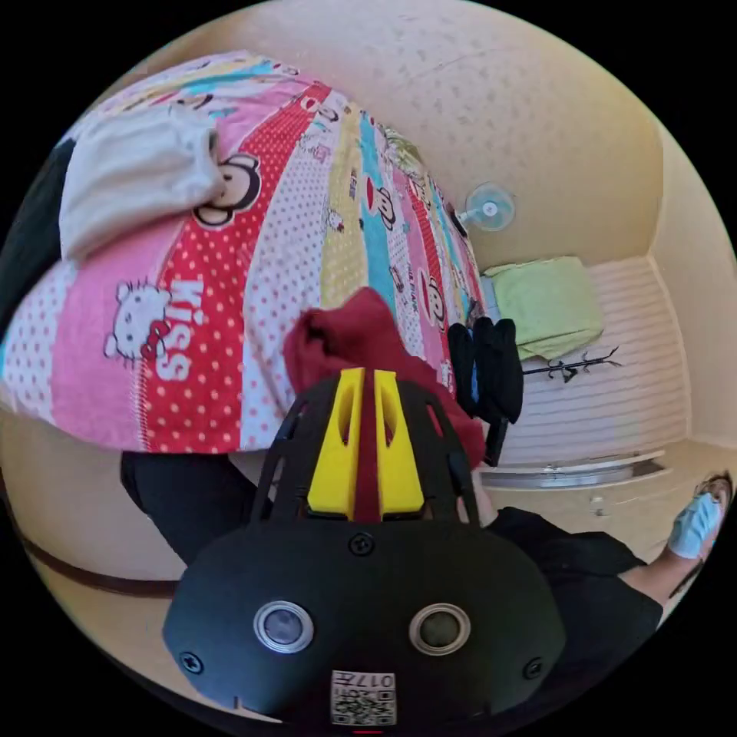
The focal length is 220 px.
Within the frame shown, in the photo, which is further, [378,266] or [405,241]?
[405,241]

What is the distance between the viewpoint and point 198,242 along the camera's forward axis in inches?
7.36

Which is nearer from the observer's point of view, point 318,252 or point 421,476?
point 421,476

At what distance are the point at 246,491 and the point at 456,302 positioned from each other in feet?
3.19

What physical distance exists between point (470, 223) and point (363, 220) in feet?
4.53

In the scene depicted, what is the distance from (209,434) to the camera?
7.54 inches

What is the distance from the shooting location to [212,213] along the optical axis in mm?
204

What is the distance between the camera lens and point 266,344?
0.25 meters

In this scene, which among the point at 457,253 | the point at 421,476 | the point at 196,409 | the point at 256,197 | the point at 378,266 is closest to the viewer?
the point at 421,476

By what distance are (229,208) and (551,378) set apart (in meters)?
2.92

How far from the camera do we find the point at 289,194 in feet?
0.99

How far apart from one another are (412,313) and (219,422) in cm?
50.3

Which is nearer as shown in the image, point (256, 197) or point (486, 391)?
point (256, 197)

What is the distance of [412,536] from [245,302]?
0.28m

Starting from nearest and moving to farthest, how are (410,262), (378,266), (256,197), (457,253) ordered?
1. (256,197)
2. (378,266)
3. (410,262)
4. (457,253)

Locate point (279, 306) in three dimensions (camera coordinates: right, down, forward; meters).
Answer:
(-0.125, -0.093, 0.267)

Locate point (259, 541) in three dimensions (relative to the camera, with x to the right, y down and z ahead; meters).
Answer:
(-0.031, 0.045, 0.044)

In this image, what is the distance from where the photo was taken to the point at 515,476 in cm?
163.7

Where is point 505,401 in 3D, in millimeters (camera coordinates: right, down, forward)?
(442, 84, 634)

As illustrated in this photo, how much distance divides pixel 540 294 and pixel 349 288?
243.4cm

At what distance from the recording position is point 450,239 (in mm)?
1065

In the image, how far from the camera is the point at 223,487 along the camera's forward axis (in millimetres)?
208

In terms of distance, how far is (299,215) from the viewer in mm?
314
